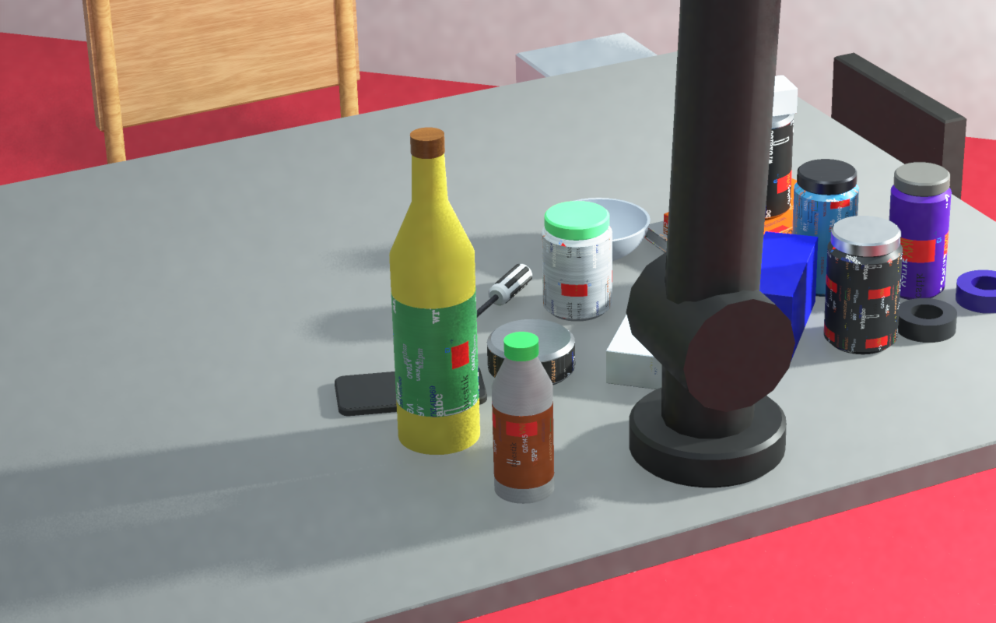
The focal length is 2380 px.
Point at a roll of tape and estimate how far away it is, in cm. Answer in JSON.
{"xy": [927, 320], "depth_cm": 233.9}
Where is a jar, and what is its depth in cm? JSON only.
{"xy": [576, 261], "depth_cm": 235.8}
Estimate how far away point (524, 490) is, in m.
2.084
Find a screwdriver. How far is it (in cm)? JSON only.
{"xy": [507, 286], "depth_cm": 242.2}
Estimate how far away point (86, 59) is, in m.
5.327
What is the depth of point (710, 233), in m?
2.024
